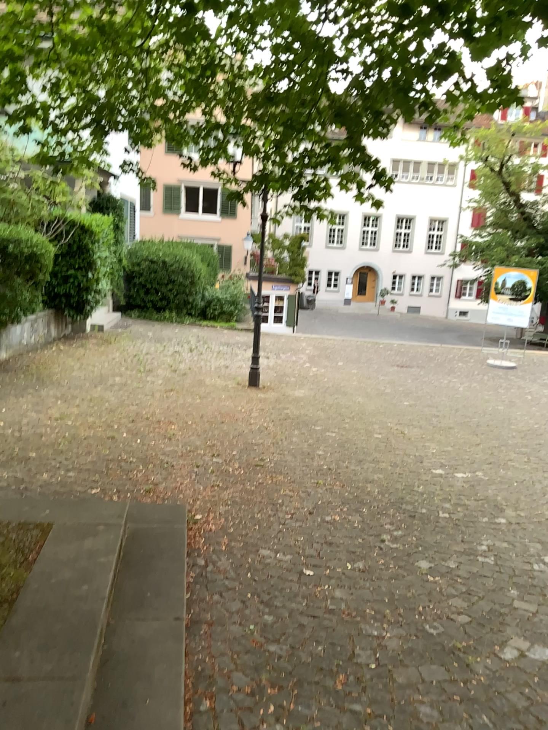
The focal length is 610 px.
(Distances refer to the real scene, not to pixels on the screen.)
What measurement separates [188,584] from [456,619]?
1.36 m

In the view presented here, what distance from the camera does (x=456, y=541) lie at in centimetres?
393

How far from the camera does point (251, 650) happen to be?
8.62 feet

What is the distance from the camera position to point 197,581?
126 inches

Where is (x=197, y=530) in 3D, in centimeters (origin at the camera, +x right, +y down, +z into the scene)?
(-49, 105, 381)

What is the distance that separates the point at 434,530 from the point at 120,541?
213 centimetres

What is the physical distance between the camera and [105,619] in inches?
96.2

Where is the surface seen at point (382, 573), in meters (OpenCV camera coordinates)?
(0.60, 1.19, 3.42)

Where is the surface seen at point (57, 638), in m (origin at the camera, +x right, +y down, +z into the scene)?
(-0.79, 1.00, 2.20)

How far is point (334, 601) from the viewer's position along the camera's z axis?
3078 millimetres

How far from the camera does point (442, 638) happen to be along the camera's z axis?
9.22 ft

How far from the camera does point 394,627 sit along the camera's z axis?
2875 mm

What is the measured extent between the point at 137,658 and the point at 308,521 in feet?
6.26

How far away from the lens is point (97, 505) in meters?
3.40

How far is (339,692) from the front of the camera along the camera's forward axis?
239cm
